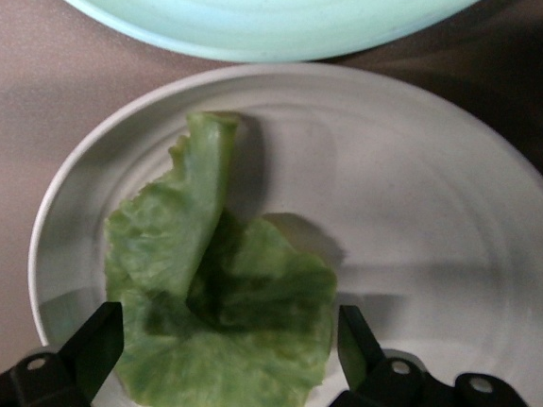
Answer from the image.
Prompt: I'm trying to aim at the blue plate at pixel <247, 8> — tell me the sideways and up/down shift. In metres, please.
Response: 0.01 right; 0.12 up

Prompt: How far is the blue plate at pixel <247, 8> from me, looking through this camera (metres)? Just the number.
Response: 0.11

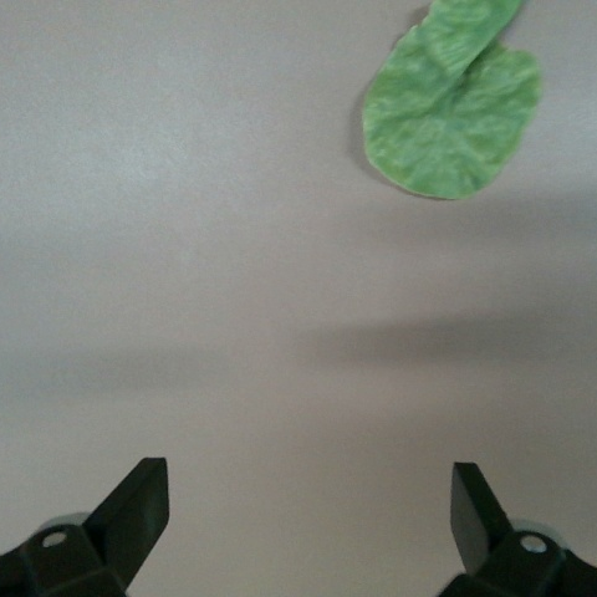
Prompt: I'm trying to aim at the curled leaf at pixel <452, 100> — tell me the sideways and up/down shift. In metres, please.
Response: 0.08 right; 0.18 up

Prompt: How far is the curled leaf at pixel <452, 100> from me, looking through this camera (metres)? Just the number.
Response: 0.31

